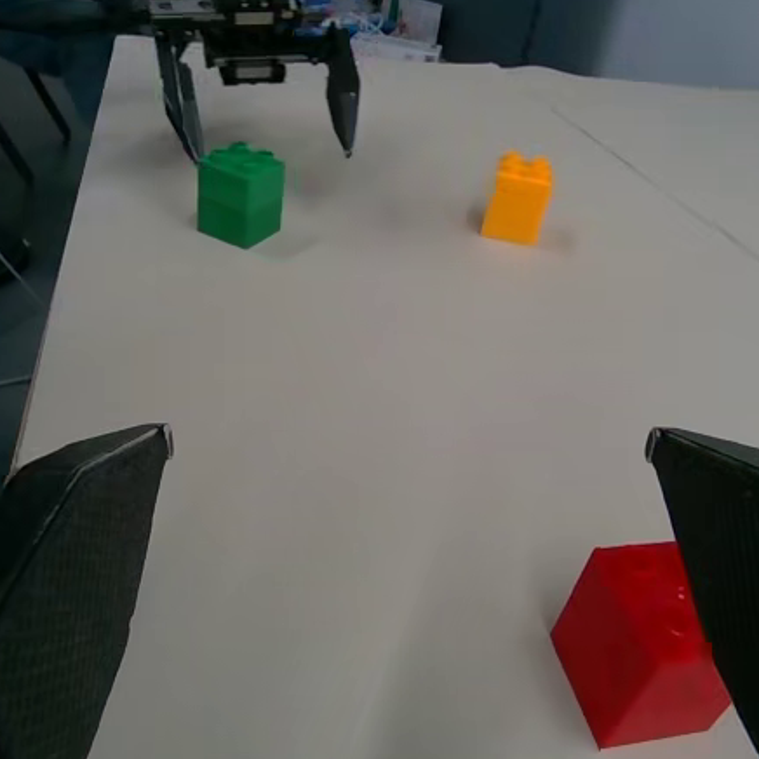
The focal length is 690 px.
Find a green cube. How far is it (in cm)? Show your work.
Position in the image: (241, 178)
Opposite edges: (241, 143), (241, 246)
Size in pixels = 246 - 143 = 103 px
Real size ≈ 4.8 cm
Depth = focal length * real size / size in pixels = 690 * 4.8 / 103 = 32.2 cm
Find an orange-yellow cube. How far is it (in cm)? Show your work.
Position in the image: (523, 190)
Opposite edges: (508, 240), (531, 158)
Size in pixels = sqrt((531 - 508)^2 + (240 - 158)^2) = 85 px
Real size ≈ 4.5 cm
Depth = focal length * real size / size in pixels = 690 * 4.5 / 85 = 36.5 cm
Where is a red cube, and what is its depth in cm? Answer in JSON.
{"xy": [631, 644], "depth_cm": 14.9}
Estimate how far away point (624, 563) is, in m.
0.160
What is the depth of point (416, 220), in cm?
39.1
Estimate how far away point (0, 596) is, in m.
0.058
